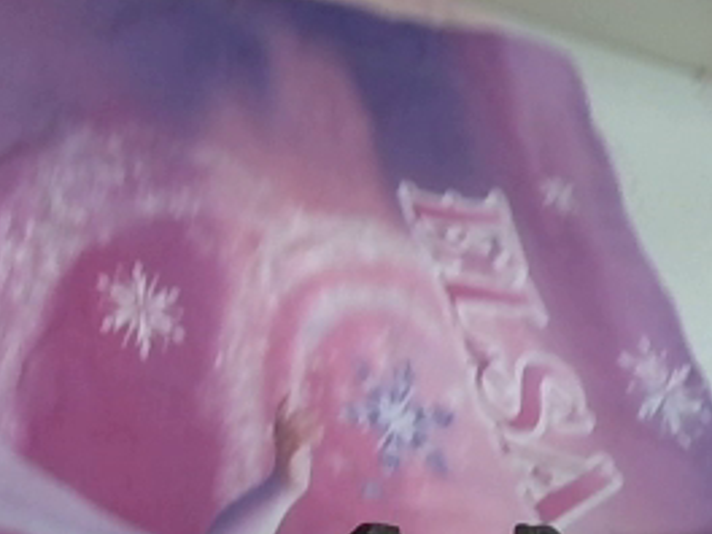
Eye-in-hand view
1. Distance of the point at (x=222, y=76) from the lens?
0.603 m or so.
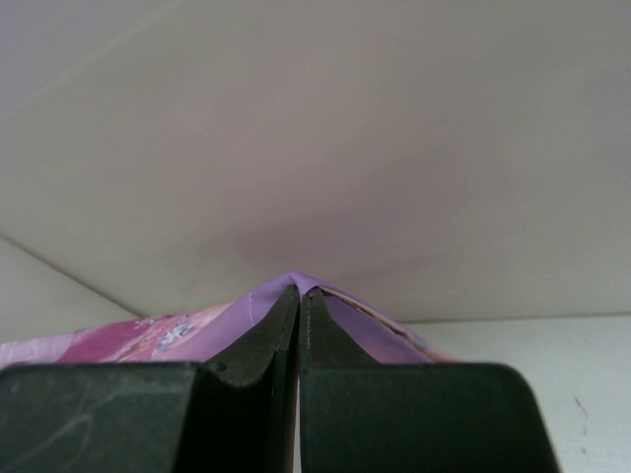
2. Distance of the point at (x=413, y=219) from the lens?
0.454 m or so.
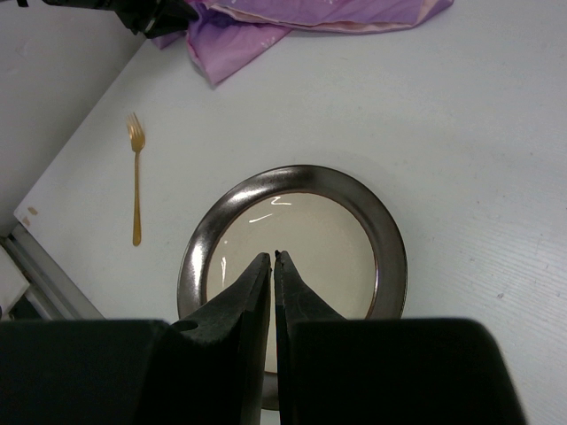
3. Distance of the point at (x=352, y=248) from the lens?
0.331 m or so.
